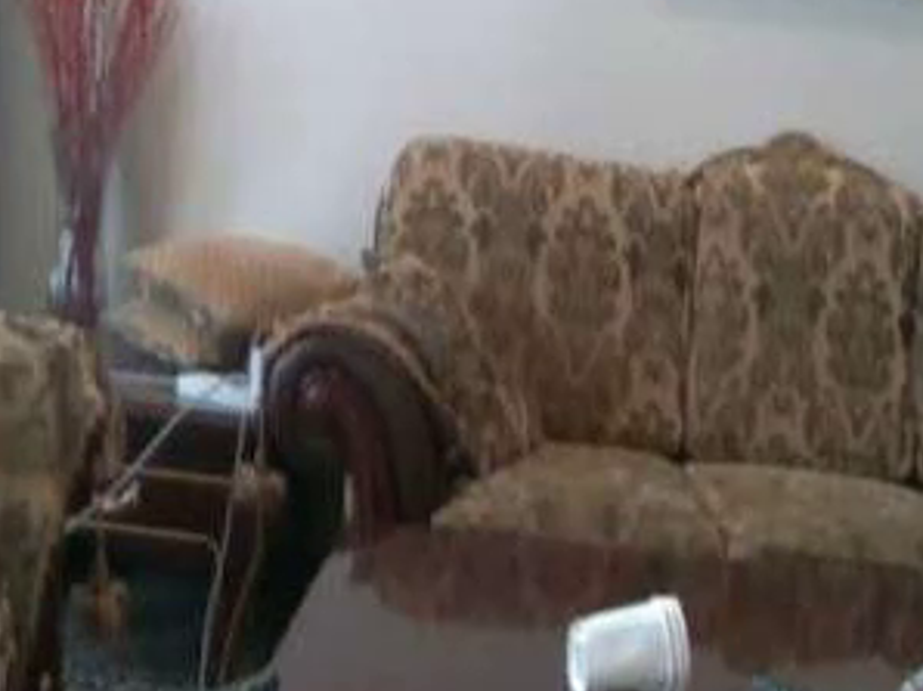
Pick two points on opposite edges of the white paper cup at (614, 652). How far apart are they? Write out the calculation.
True span ≈ 11.8 cm
Edges: (565, 652), (689, 652)
Span in the image = 689 - 565 = 124 px
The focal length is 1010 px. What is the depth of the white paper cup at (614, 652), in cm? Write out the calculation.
Depth = focal length × true span / span in the image = 1010 × 11.8 / 124 = 96.1 cm
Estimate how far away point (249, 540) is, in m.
1.95
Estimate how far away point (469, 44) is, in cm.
272.8
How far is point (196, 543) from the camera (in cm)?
201.1
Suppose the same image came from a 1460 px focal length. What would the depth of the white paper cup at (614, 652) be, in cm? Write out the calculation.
Depth = focal length × true span / span in the image = 1460 × 11.8 / 124 = 138.9 cm
